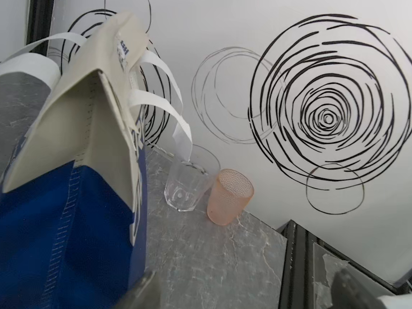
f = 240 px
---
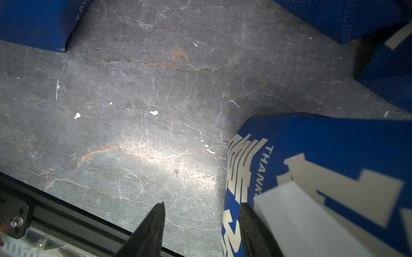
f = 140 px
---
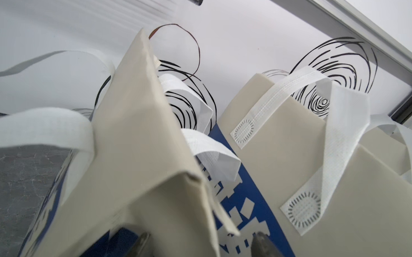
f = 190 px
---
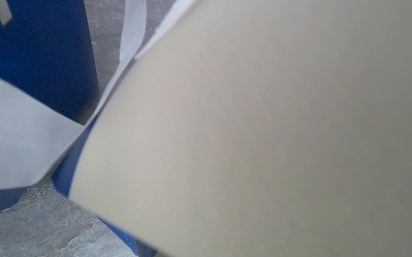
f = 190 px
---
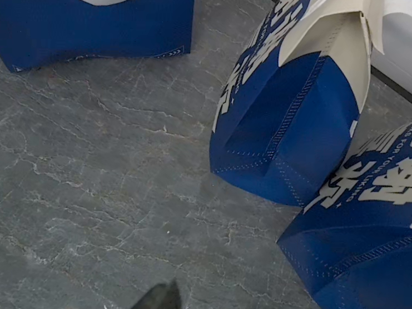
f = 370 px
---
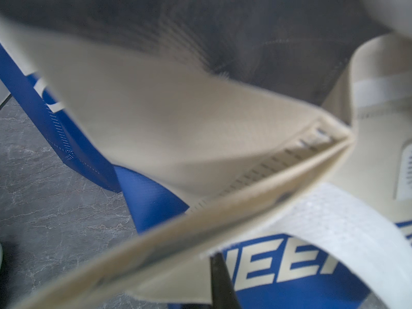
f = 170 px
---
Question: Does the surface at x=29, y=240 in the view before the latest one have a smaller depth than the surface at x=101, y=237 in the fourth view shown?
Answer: No.

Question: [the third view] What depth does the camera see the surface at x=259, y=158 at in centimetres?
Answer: 18.5

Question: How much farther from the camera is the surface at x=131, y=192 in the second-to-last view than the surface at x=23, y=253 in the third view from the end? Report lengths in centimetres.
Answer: 25.4

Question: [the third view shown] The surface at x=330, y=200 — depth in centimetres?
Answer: 12.9

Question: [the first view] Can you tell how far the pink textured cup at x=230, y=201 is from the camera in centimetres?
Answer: 41.7

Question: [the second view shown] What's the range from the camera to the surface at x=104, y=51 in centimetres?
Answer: 20.1

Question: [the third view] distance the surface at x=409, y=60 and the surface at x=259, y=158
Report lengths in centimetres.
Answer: 63.7

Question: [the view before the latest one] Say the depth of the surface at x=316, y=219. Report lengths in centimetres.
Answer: 32.1

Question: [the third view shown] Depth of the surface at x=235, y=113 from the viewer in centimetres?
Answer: 23.1

